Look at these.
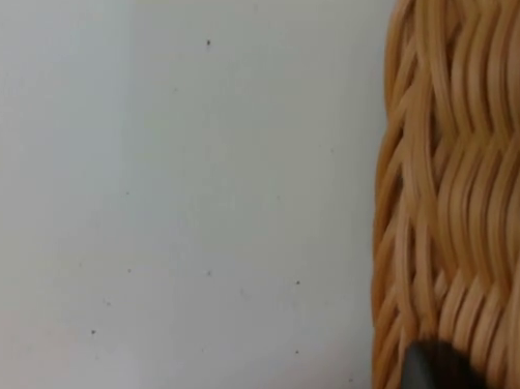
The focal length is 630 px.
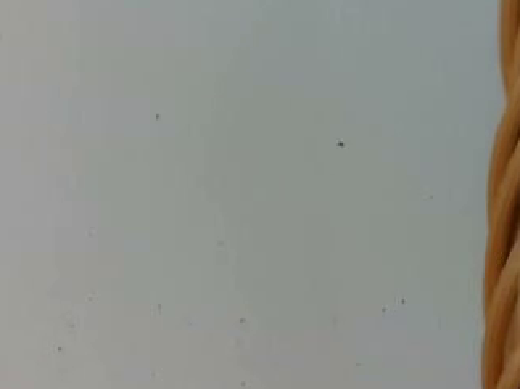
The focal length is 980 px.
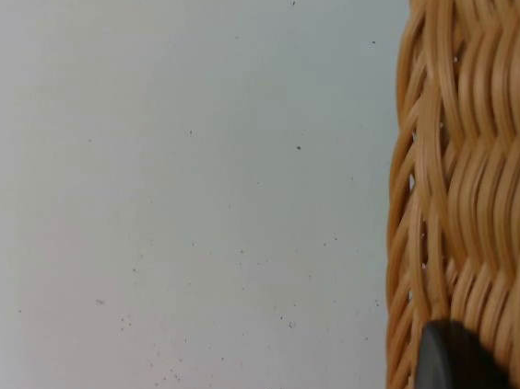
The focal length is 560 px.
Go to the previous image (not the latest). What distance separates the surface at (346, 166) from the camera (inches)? 10.2 inches
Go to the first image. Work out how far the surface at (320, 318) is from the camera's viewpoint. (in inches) 5.6 inches
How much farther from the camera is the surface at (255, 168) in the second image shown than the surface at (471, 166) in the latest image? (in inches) 5.6 inches
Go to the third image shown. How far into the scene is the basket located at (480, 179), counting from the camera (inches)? 4.3 inches
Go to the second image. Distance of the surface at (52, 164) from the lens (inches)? 9.3 inches
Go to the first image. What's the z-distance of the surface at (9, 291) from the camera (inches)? 4.5 inches
